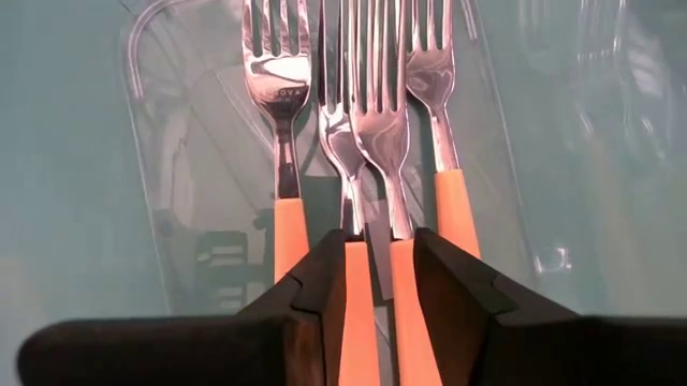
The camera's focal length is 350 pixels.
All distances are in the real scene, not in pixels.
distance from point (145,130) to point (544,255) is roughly 16.6 cm
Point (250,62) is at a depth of 12.9 cm.
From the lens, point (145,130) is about 13.3 cm away.
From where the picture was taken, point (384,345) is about 12.1 cm away.
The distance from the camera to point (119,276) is 12.9 cm.
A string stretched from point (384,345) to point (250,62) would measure 11.3 cm.
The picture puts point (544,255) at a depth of 14.2 cm.
